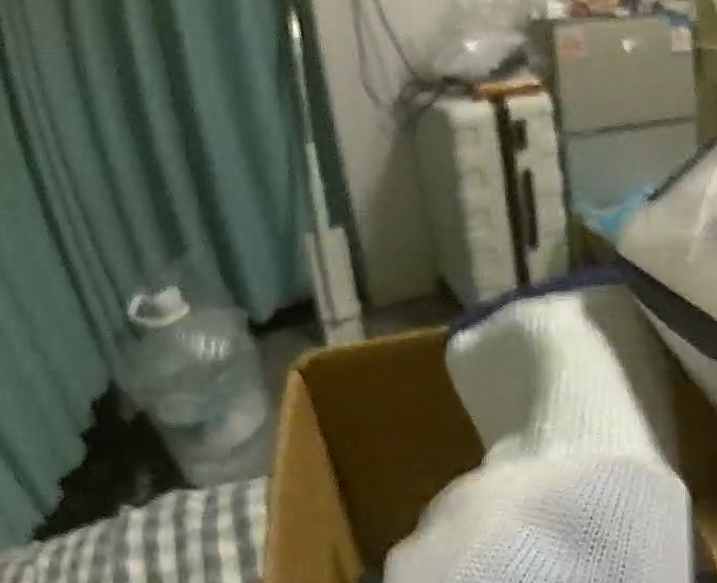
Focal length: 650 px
Operator: So which is further, the surface at 81,139 or the white sock at 551,558?
Robot: surface at 81,139
Operator: In terms of distance to the camera, which is greater: the open cardboard box at 318,452 or the surface at 253,31?
Robot: surface at 253,31
Operator: nearer the camera? the surface at 482,178 or the surface at 144,143
Robot: surface at 482,178
Operator: How far does the open cardboard box at 318,452 sit from the white sock at 551,558, in m?
Robot: 0.13
Operator: How far does the surface at 508,106 lie from the point of view of this shot, in m?
Robot: 1.45
Operator: Which of these is closer to the viewer: the surface at 556,423 or the surface at 109,254?
Robot: surface at 556,423
Operator: How far is the surface at 81,139 to the surface at 556,423, in m?
Robot: 1.93
